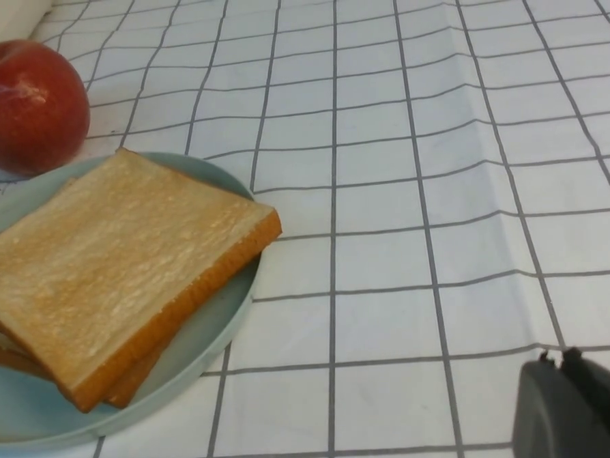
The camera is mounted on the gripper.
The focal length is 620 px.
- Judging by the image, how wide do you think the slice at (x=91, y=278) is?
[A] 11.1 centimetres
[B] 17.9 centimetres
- A
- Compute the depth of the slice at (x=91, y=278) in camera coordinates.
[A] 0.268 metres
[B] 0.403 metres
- A
